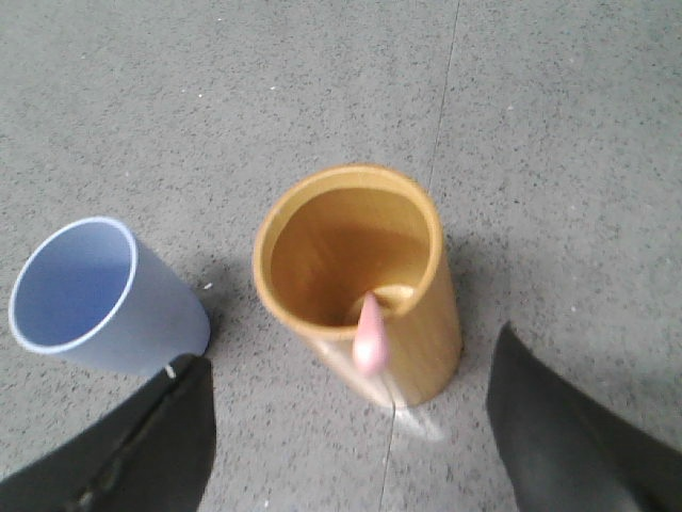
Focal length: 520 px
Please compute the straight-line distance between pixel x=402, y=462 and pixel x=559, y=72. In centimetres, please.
~29.8 centimetres
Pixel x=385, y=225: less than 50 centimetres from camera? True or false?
true
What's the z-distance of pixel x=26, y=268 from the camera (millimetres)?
~298 millimetres
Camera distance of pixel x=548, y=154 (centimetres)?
~36.4 centimetres
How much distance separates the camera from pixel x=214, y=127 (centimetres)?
~47.2 centimetres
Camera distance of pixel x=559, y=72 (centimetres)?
~39.4 centimetres
